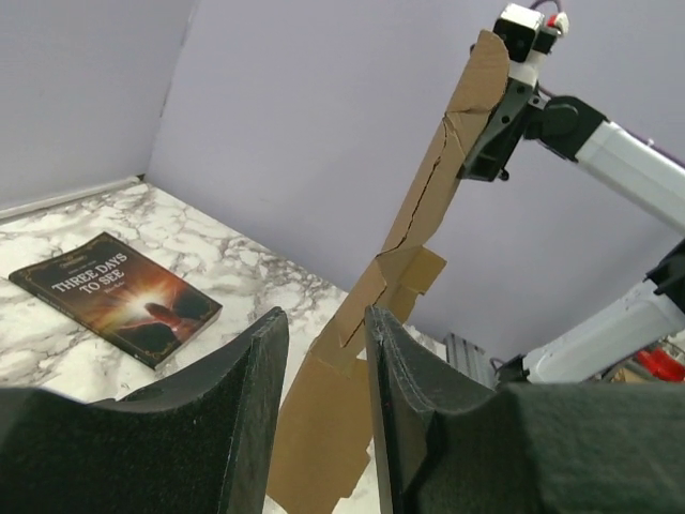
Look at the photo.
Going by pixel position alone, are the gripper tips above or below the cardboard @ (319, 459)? Above.
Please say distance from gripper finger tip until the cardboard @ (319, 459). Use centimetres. Roughly 11.6 centimetres.
